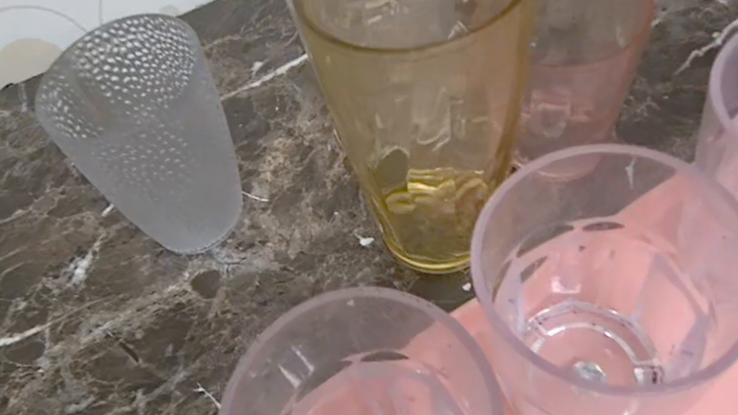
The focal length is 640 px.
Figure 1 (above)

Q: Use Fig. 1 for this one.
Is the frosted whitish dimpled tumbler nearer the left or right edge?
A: Left.
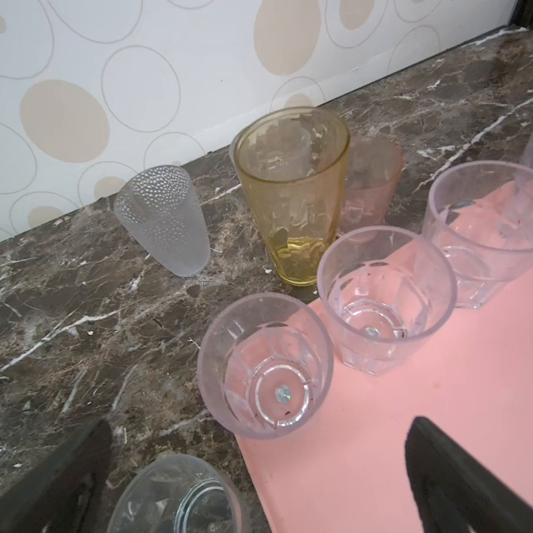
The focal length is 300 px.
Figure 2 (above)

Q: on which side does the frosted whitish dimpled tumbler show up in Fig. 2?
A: Left.
